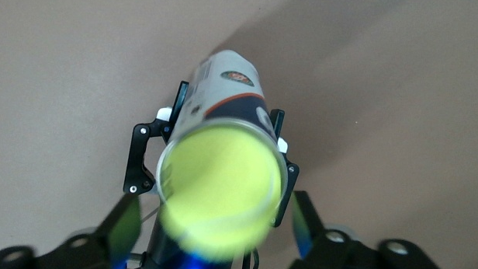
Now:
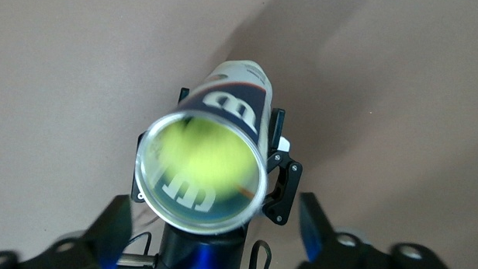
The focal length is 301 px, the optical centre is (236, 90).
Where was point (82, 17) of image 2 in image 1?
[78, 10]
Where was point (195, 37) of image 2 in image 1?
[190, 37]
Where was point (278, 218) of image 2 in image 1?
moved
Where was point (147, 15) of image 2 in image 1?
[145, 12]
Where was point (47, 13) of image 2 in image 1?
[42, 3]
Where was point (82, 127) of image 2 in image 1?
[66, 123]
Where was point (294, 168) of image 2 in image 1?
moved
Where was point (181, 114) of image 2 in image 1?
moved
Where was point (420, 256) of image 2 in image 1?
on the gripper
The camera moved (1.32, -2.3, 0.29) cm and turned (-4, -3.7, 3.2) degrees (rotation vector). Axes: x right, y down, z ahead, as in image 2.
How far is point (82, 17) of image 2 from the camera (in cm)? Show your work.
Match in image 1: (78, 10)
Lens distortion: small
Corrected for the turn = (78, 10) rotated by (4, 3.7, -3.2) degrees = (94, -2)
Parallax in y = -2 − 17 = -19 px
Pixels from centre = -2 − 90 = -92 px
Depth = (focal length × move down − pixels from centre × move ahead) ÷ parallax = (301 × (-2.3) − (-92) × 0.29) ÷ (-19) = (-692.3 − (-26.68)) ÷ (-19) = -665.62 ÷ (-19) = 35.0 cm
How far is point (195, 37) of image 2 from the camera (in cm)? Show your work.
Match in image 1: (190, 37)
Lens distortion: small
Corrected for the turn = (190, 37) rotated by (4, 3.7, -3.2) degrees = (206, 18)
Parallax in y = 18 − 37 = -19 px
Pixels from centre = 18 − 90 = -72 px
Depth = (focal length × move down − pixels from centre × move ahead) ÷ parallax = (301 × (-2.3) − (-72) × 0.29) ÷ (-19) = (-692.3 − (-20.88)) ÷ (-19) = -671.42 ÷ (-19) = 35.3 cm
